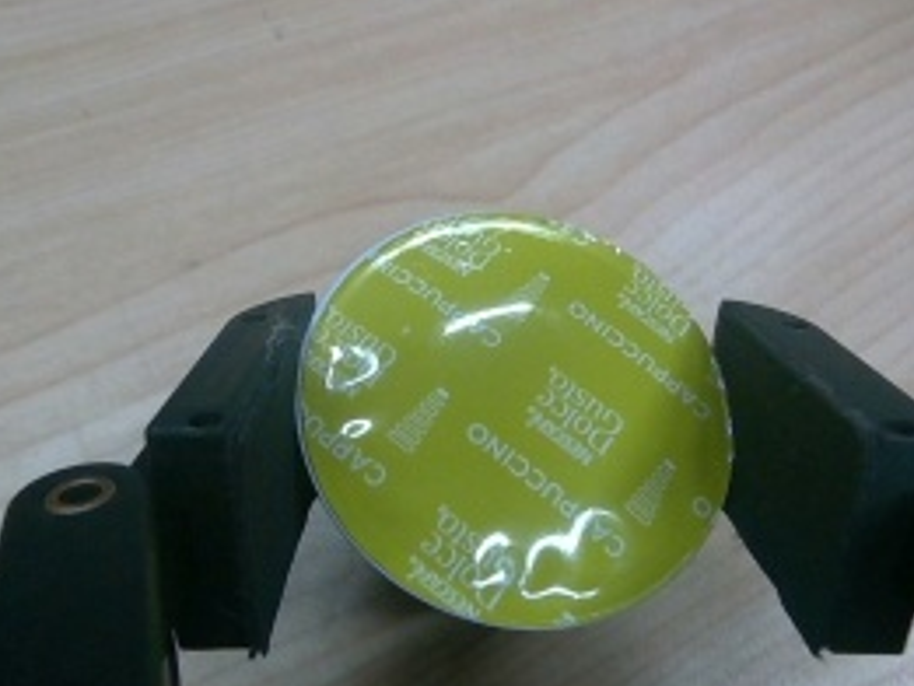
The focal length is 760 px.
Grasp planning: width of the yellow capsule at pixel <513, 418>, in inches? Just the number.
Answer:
1.8
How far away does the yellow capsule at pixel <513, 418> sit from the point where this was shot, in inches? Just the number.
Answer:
3.1
